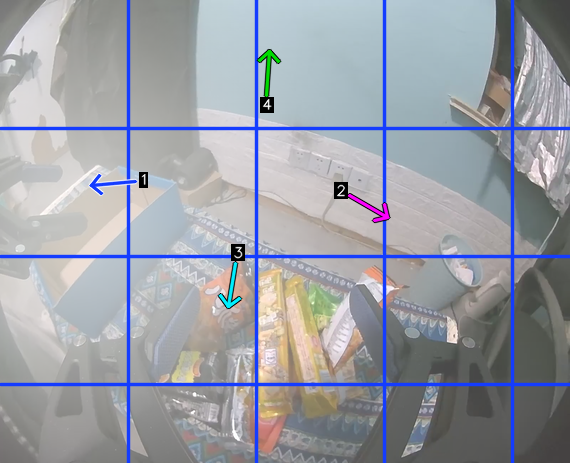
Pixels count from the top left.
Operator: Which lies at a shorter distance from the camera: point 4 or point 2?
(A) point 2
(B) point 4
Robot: (B) point 4
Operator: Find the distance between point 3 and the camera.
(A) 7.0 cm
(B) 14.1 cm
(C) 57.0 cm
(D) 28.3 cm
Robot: (D) 28.3 cm
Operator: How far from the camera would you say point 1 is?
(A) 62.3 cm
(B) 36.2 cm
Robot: (B) 36.2 cm
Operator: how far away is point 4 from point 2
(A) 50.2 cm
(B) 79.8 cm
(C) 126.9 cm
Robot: (B) 79.8 cm
